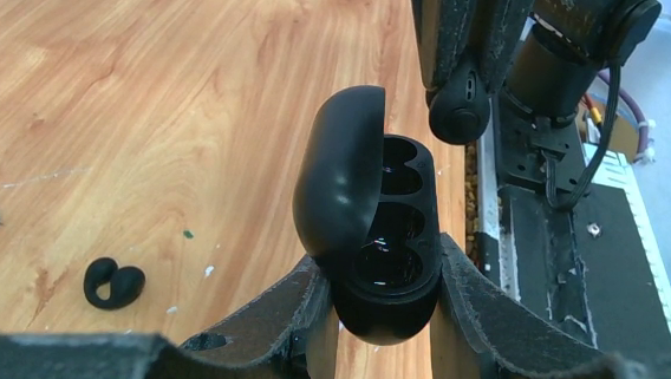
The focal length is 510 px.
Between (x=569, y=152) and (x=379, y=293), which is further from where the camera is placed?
(x=569, y=152)

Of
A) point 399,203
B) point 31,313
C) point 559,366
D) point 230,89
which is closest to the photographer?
point 559,366

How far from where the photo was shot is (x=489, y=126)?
1.283 feet

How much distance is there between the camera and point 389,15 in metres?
0.478

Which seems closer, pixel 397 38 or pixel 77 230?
pixel 77 230

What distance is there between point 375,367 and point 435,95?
0.528 feet

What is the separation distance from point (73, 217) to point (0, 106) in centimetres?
9.7

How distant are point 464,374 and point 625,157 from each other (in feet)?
1.262

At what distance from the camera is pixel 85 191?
0.939ft

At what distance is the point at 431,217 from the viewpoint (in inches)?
4.76

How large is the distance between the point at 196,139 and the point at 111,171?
0.052 metres

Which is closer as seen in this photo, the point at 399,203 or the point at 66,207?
the point at 399,203

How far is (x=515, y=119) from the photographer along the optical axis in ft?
1.273

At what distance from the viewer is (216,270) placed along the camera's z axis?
10.53 inches

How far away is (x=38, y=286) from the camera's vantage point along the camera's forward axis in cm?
24.8

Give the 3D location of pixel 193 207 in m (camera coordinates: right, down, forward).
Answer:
(-0.077, 0.010, 0.292)

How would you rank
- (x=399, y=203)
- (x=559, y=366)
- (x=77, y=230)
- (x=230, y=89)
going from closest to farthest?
(x=559, y=366) < (x=399, y=203) < (x=77, y=230) < (x=230, y=89)

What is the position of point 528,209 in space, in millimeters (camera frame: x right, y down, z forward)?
(132, 14, 336)

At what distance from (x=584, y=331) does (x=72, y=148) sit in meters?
0.307

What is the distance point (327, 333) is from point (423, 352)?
168mm

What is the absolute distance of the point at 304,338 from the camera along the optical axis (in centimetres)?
7.8

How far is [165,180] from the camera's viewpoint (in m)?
0.301

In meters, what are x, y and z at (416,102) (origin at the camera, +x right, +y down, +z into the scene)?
(0.064, -0.069, 0.395)
